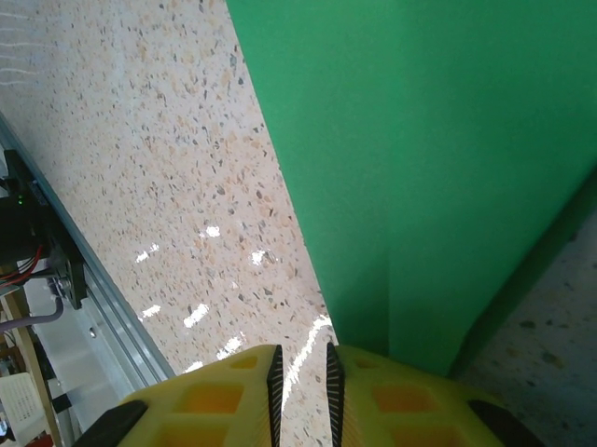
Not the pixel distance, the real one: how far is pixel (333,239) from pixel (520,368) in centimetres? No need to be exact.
5 cm or so.

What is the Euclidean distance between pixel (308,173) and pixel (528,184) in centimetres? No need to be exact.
Approximately 5 cm.

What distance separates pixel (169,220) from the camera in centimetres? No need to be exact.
Somewhere near 16 cm.

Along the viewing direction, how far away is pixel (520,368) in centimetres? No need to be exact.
Approximately 7 cm.

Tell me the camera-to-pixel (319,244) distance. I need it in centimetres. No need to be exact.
Close to 10 cm.

